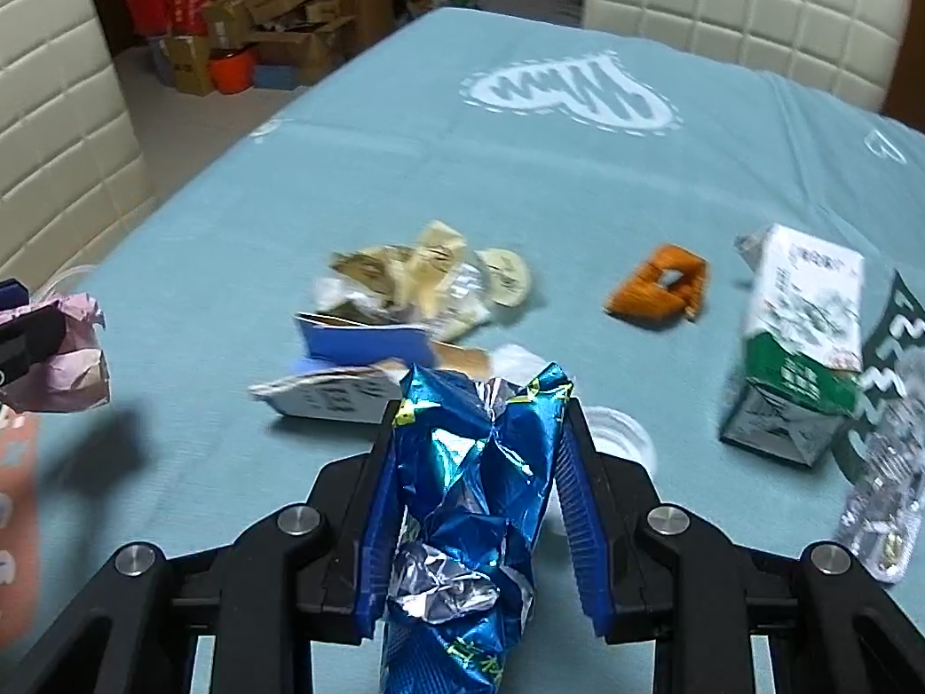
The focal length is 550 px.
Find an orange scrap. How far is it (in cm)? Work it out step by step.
Position in the image: (652, 302)
Opposite edges: (650, 322), (666, 244)
Size in the image = √((666 - 650)² + (322 - 244)²) = 80 px
True size ≈ 3.6 cm
Distance from the camera = focal length × true size / size in the image = 550 × 3.6 / 80 = 24.8 cm
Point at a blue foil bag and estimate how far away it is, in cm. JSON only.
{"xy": [474, 450], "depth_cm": 9.9}
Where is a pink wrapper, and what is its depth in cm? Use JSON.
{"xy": [70, 382], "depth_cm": 14.8}
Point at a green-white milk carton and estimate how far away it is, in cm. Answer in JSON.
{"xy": [800, 362], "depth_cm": 18.2}
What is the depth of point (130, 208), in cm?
60.0
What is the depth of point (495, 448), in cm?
10.0
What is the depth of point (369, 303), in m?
0.218
